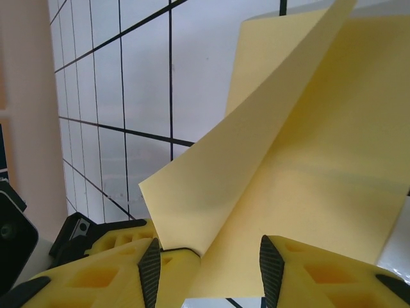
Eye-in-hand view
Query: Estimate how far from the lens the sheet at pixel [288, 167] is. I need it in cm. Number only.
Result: 12.4
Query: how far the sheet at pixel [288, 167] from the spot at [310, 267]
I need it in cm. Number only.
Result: 6.2
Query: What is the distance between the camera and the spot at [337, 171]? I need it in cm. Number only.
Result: 10.5
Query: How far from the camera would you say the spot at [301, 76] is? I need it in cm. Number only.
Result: 9.2
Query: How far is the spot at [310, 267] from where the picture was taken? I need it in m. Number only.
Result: 0.069
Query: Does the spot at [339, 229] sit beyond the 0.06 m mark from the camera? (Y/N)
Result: Y
